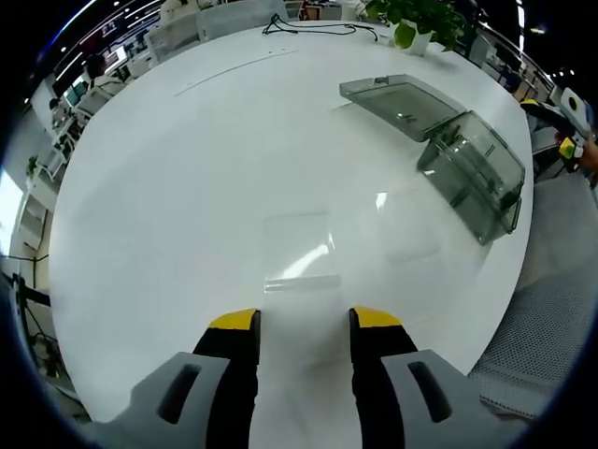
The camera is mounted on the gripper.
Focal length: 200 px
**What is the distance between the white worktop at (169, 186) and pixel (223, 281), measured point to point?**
Approx. 119mm.

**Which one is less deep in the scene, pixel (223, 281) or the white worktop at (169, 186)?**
Pixel (223, 281).

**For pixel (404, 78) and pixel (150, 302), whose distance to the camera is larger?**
Pixel (404, 78).

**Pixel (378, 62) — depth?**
Approx. 306mm.

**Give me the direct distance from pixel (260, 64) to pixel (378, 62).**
Approx. 259mm.

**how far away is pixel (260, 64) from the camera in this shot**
Approx. 289mm.

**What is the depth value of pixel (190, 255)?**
Approx. 138mm.

